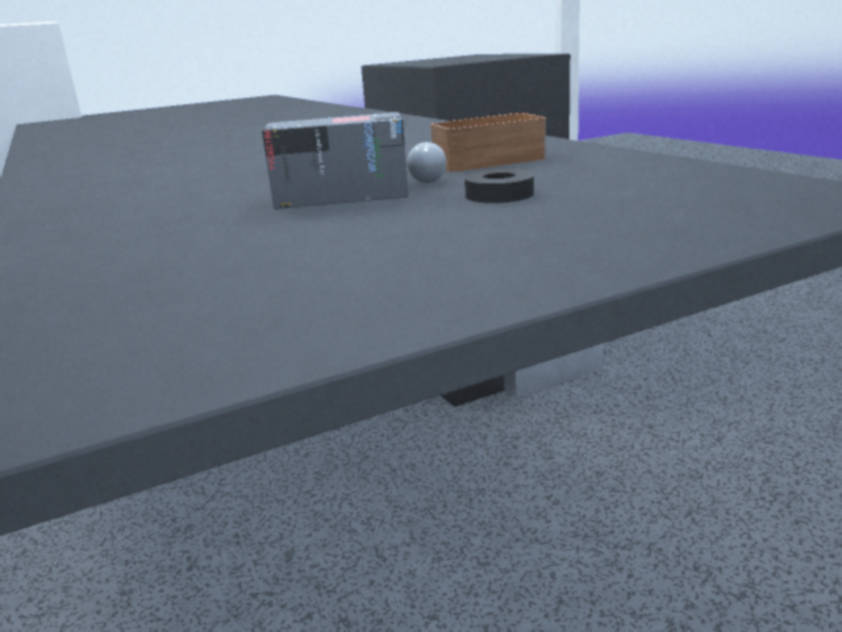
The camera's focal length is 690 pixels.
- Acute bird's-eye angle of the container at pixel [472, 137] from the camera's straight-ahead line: 72°
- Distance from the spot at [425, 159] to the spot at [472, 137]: 0.095 meters
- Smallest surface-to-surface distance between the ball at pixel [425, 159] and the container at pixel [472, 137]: 0.036 meters
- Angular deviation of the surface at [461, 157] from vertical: 0°
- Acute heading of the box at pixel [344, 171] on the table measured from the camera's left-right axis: 6°
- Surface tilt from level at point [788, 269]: 90°
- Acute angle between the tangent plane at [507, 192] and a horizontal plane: 90°
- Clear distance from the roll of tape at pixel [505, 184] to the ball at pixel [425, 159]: 0.055 meters
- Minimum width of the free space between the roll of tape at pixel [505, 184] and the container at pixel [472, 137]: 0.104 meters
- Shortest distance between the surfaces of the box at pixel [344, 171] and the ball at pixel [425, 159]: 0.006 meters
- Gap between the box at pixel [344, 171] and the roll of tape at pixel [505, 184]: 0.058 meters
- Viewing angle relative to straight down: 68°
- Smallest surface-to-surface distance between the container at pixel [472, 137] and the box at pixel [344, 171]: 0.079 meters
